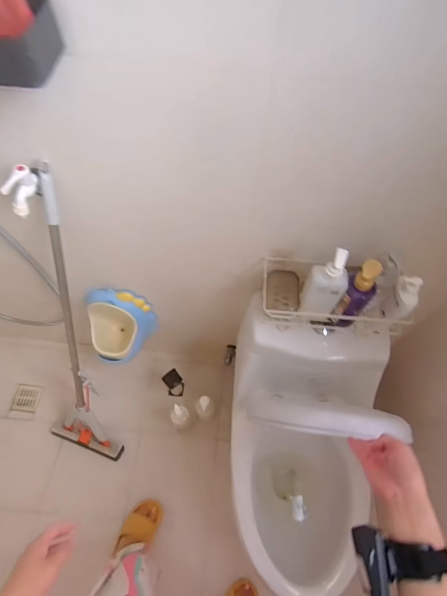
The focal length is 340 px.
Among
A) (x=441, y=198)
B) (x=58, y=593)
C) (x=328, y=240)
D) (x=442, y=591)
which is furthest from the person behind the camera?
(x=58, y=593)

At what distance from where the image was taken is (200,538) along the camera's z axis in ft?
3.819

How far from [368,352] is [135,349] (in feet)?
2.347

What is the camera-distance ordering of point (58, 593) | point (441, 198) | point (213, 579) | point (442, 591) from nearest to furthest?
1. point (442, 591)
2. point (441, 198)
3. point (58, 593)
4. point (213, 579)

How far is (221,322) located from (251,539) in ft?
2.257

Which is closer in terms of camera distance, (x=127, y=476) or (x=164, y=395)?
(x=127, y=476)

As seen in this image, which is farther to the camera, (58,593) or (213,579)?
(213,579)

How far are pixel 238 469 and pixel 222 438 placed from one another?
1.239 ft

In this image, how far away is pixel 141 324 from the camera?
1.107 m

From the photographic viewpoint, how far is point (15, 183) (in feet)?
2.056

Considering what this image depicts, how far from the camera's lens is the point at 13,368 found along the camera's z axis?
4.656 ft

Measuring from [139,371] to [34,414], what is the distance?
1.362 ft

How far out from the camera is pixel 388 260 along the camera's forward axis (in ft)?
2.315

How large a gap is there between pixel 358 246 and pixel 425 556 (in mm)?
608

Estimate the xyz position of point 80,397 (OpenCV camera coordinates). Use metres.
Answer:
(-0.454, 0.318, 1.092)

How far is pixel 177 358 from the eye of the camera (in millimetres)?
1356

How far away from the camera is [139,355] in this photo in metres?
1.331

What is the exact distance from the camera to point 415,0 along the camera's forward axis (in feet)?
1.741

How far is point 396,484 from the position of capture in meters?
0.438

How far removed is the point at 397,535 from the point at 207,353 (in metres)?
0.972

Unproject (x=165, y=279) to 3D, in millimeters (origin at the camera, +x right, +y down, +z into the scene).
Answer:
(-209, -69, 1249)

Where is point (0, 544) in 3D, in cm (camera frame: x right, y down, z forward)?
(-71.6, 79.0, 110.0)
